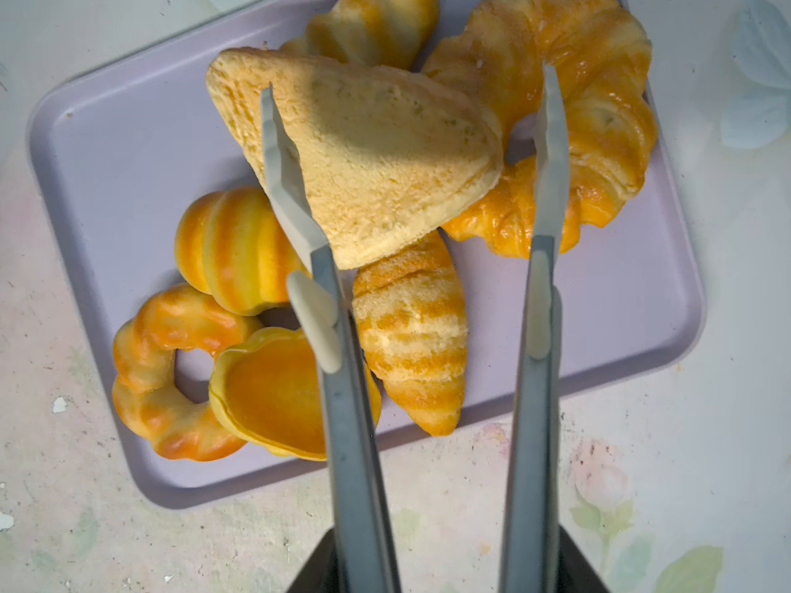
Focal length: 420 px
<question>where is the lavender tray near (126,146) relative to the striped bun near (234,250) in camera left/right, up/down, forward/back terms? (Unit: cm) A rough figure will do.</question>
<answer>left by 10, then up by 7, then forward by 6</answer>
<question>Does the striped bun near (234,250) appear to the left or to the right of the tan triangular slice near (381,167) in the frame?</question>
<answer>left</answer>
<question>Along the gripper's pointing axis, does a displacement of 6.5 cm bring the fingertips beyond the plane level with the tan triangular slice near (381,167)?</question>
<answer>no</answer>
